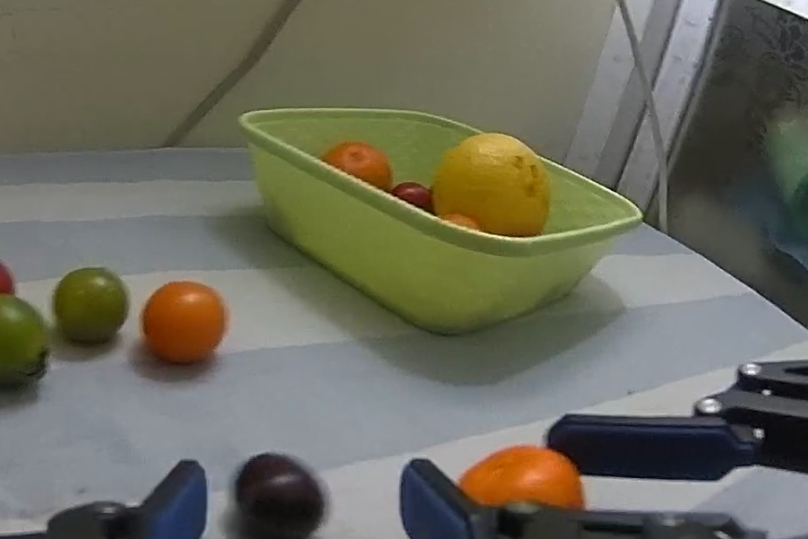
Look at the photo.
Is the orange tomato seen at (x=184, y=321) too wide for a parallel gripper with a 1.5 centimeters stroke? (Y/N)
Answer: Y
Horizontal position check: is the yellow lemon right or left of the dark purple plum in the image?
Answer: right
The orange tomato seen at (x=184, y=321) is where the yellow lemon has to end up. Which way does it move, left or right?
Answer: left
